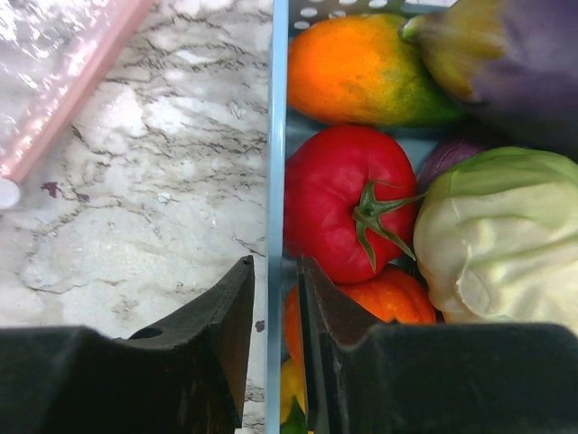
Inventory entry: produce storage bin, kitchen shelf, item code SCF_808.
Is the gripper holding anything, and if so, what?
The gripper doesn't appear to be holding anything, though its jaws are on either side of the bin's rim.
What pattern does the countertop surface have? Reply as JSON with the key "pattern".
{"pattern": "marble-like veins"}
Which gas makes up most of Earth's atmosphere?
Nitrogen makes up most of Earth's atmosphere.
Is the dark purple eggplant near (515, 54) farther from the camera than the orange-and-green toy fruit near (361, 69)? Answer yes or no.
no
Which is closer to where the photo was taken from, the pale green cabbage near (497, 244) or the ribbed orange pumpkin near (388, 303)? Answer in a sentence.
That's the pale green cabbage.
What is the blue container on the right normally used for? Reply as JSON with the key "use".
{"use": "holding and storing items"}
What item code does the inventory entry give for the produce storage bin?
The item code is SCF_808.
